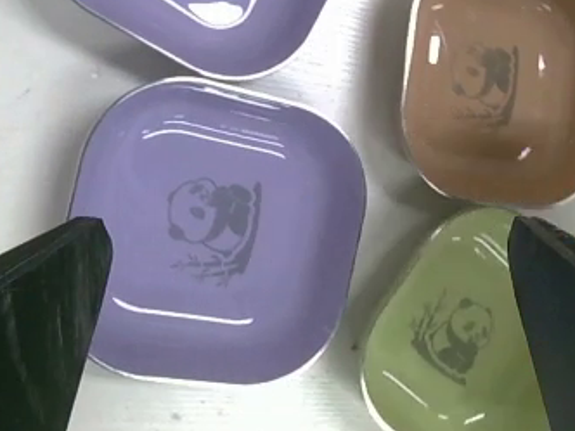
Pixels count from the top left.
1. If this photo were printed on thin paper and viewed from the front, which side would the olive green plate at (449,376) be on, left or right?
right
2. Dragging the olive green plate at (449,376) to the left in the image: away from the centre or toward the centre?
toward the centre
